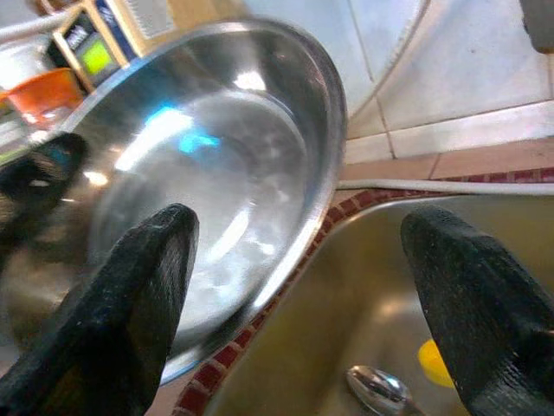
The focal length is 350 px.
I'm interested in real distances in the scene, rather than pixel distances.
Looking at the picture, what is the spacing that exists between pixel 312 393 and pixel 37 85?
1.333 feet

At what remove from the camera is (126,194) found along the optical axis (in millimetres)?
194

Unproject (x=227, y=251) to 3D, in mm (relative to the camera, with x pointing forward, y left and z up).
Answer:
(145, 21, -20)

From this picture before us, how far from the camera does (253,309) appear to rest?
95 mm

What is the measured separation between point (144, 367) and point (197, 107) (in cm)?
15.2

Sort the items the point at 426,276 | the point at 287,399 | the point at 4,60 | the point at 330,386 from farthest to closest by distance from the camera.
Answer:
1. the point at 4,60
2. the point at 330,386
3. the point at 287,399
4. the point at 426,276

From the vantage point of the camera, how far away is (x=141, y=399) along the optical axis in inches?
2.57

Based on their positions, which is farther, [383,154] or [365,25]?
[383,154]

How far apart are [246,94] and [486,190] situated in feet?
0.813

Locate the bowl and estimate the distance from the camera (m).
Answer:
[215,172], 0.171 m

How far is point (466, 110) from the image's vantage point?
36.6 centimetres

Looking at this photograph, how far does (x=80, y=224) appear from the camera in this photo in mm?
182

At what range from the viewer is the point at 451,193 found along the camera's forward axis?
1.107 ft

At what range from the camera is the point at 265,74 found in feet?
0.531

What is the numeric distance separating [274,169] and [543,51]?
0.245m

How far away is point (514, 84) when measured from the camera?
1.086 feet

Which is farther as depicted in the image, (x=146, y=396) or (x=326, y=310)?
(x=326, y=310)

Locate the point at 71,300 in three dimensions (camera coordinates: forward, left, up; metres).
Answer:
(0.060, 0.036, -0.017)
